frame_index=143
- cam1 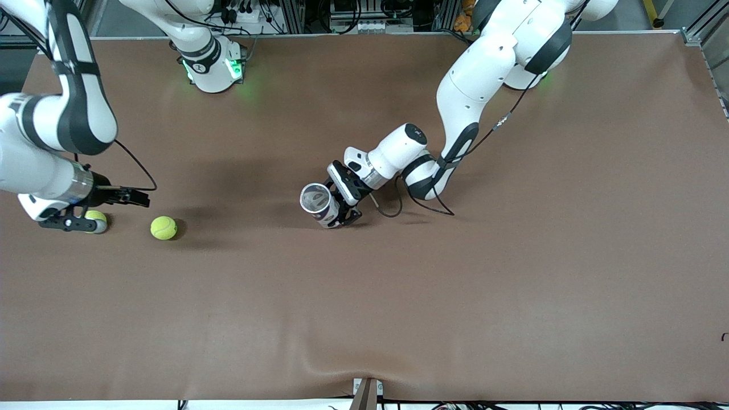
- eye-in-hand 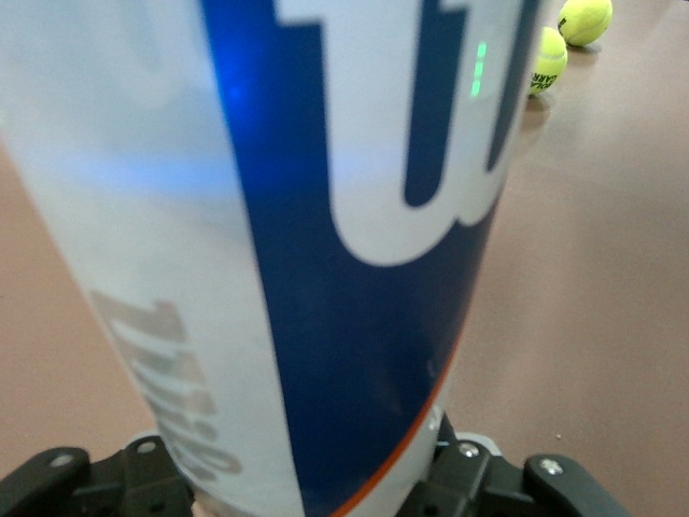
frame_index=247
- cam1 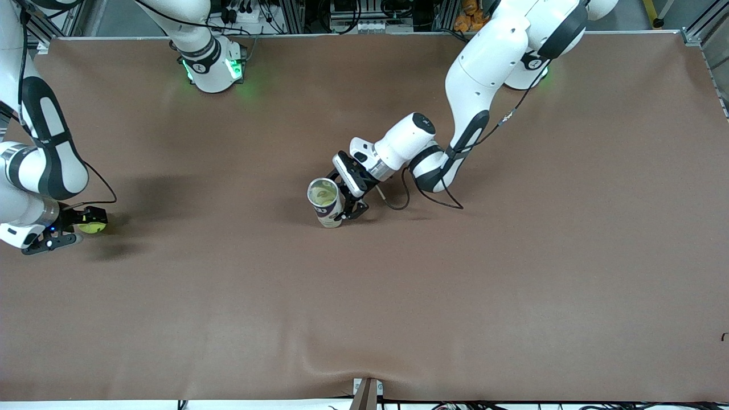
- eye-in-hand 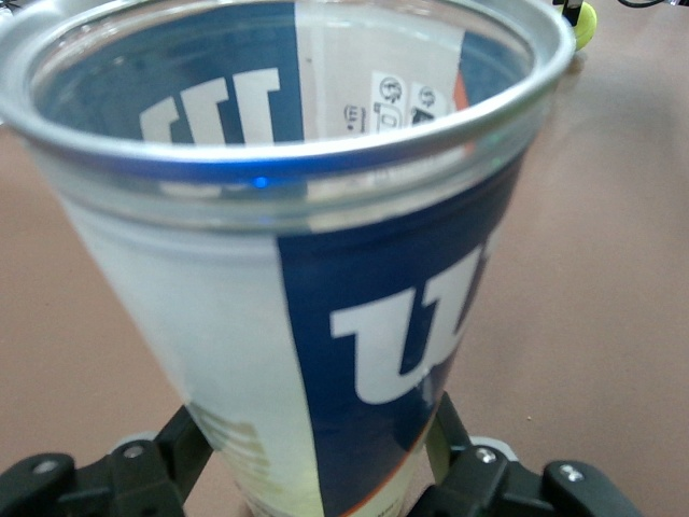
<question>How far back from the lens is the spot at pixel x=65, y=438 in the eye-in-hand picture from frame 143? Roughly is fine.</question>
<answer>19 cm.</answer>
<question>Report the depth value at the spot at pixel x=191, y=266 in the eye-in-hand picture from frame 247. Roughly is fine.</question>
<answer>7 cm.</answer>
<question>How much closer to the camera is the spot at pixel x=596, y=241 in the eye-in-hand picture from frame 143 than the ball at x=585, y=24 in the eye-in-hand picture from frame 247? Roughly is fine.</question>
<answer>27 cm.</answer>
